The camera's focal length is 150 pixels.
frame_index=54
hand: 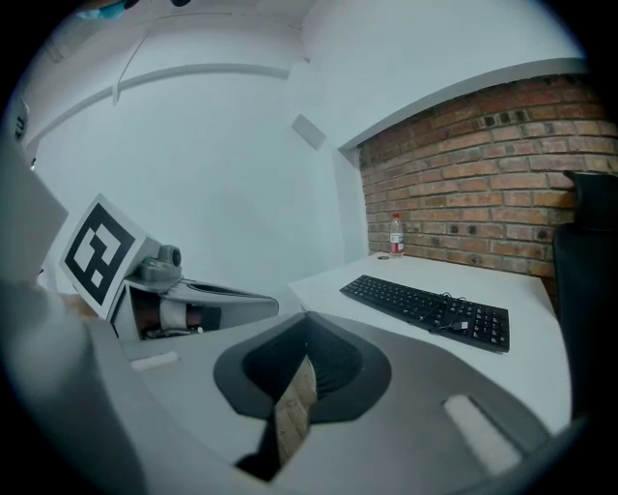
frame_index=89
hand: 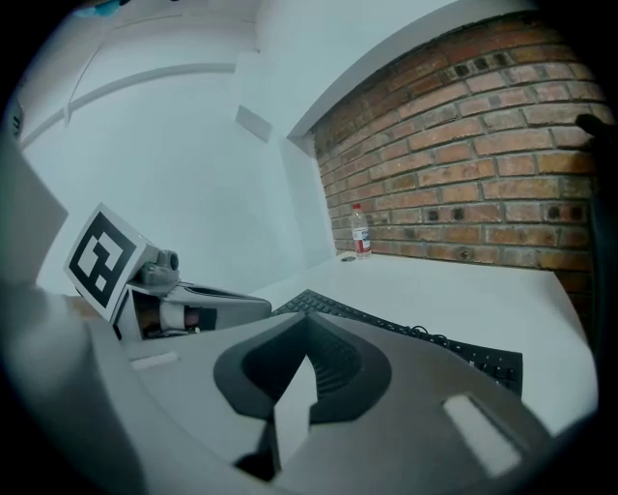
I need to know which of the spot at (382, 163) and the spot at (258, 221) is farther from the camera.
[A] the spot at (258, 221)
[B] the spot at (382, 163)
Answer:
[A] the spot at (258, 221)
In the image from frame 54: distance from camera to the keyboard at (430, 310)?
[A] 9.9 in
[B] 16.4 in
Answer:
[A] 9.9 in
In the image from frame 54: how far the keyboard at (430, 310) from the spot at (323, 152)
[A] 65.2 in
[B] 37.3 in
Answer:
[B] 37.3 in
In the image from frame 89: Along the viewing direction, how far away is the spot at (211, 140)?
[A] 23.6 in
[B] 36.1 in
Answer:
[A] 23.6 in
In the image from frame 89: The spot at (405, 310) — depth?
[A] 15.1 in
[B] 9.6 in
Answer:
[B] 9.6 in
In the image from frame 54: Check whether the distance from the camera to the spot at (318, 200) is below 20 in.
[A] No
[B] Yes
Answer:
[A] No
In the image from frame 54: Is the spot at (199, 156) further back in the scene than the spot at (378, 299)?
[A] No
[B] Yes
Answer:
[B] Yes
